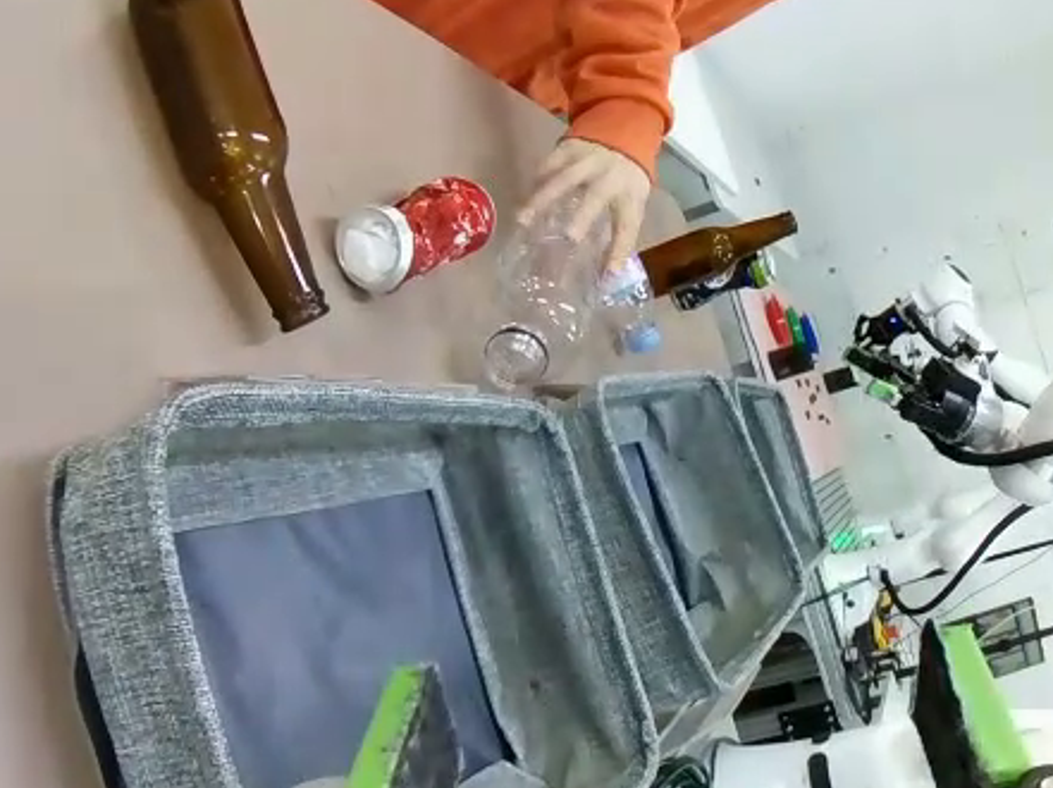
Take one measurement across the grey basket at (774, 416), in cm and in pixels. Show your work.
Physical span ~ 24.9 cm
Edges: (752, 380), (822, 555)
Span in pixels = sqrt((822 - 752)**2 + (555 - 380)**2) = 188 px
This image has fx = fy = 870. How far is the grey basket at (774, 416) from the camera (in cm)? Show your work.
Depth = focal length * physical span / span in pixels = 870 * 24.9 / 188 = 115.2 cm
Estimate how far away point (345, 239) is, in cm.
45.0
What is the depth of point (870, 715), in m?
2.150
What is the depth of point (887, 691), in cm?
225.5
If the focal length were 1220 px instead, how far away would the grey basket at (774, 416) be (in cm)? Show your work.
Depth = focal length * physical span / span in pixels = 1220 * 24.9 / 188 = 161.6 cm
